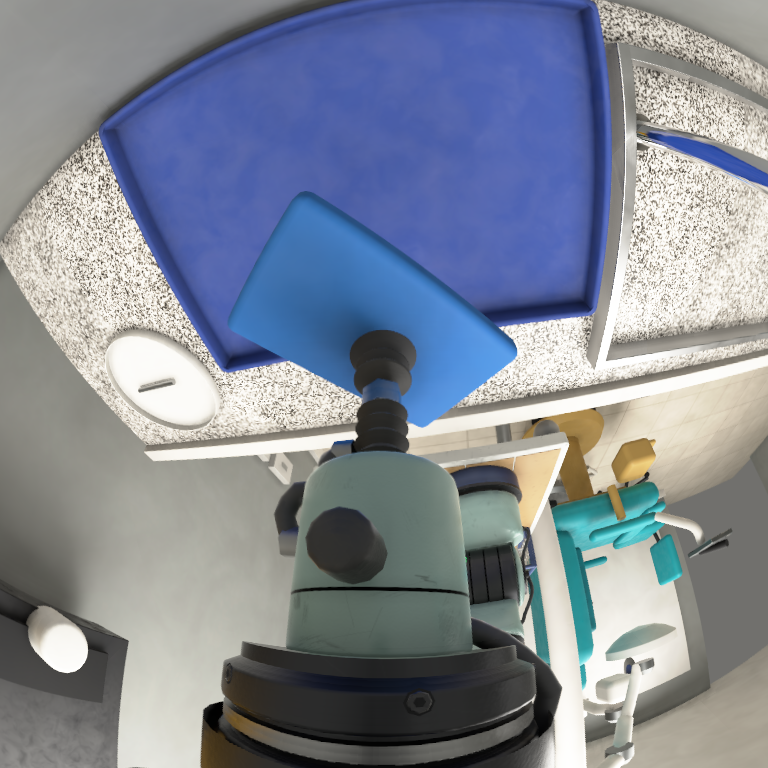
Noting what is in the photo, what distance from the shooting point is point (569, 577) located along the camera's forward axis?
3.824ft

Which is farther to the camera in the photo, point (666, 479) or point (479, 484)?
point (666, 479)

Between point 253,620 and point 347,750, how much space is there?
5.054 ft

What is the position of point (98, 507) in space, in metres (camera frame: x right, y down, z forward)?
(-0.740, 0.320, 0.608)

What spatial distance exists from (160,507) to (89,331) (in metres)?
0.653

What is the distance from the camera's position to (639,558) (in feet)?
8.631

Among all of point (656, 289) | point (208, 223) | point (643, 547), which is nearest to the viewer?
point (208, 223)

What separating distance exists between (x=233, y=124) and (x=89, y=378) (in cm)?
58.1

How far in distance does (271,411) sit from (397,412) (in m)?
0.501

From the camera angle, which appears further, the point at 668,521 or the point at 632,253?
the point at 668,521

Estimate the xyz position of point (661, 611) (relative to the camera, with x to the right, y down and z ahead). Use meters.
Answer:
(2.963, 2.429, 2.111)

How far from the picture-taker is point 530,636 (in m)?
2.484

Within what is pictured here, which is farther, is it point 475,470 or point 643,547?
point 643,547

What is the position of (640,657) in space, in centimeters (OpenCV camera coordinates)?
(260.9, 278.2, 187.0)

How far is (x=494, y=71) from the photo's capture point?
0.205m

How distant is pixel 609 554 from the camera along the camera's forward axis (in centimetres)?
280.5

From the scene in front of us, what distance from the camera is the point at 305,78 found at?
215 mm

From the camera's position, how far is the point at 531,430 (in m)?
1.923

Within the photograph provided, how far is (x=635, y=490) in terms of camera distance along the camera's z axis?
1307 mm

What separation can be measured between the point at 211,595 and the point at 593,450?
268.3 centimetres

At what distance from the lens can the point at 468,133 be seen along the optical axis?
25.5cm

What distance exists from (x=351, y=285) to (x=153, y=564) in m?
1.084

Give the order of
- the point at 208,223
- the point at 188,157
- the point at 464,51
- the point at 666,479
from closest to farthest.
the point at 464,51 < the point at 188,157 < the point at 208,223 < the point at 666,479
